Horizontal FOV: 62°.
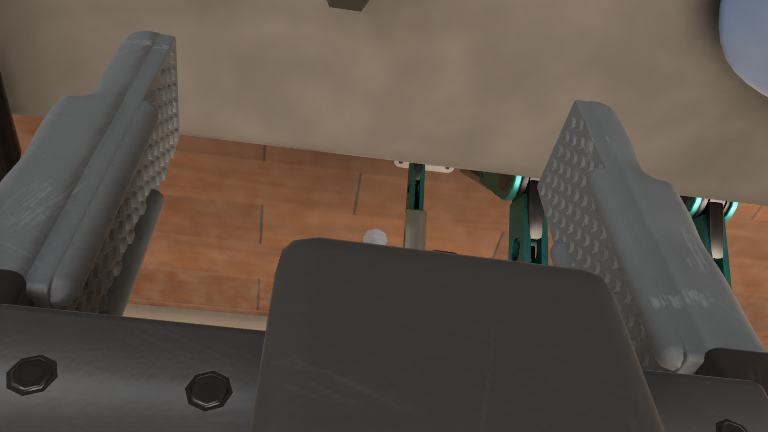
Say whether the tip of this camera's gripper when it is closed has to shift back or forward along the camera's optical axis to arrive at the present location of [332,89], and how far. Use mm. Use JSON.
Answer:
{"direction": "forward", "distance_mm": 127}

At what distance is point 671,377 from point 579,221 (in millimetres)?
65

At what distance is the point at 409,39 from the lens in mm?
268

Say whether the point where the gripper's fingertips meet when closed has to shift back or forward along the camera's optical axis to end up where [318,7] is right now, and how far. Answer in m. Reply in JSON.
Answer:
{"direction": "forward", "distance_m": 0.101}

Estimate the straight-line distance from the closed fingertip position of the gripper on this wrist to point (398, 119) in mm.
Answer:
139

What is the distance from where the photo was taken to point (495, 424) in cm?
4.5

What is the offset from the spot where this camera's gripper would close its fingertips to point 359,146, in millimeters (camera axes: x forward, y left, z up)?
(148, 9, 9)

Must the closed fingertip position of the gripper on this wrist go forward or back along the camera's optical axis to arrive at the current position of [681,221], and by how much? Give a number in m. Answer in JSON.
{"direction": "back", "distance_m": 0.034}

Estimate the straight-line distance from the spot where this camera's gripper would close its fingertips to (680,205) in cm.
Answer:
7.2

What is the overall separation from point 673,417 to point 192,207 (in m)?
1.275

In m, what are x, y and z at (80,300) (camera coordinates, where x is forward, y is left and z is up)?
(0.100, 0.048, -0.013)

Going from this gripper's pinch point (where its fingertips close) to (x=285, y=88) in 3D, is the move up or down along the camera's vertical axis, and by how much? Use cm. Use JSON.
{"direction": "up", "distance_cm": 3.2}

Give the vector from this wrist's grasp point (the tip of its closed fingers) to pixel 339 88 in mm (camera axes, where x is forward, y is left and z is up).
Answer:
(126, 17, 33)

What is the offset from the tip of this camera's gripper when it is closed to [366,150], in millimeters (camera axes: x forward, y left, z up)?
(151, 6, 7)

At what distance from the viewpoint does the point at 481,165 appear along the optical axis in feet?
1.030

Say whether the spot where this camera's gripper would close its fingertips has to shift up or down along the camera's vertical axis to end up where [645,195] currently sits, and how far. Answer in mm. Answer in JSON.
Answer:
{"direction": "down", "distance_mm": 20}

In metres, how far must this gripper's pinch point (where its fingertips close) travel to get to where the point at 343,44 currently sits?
0.123

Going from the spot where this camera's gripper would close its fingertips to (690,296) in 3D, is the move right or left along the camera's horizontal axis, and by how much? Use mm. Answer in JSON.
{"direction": "right", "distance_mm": 54}

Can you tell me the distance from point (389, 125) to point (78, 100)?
19.0cm

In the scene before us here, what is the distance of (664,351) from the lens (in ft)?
0.327
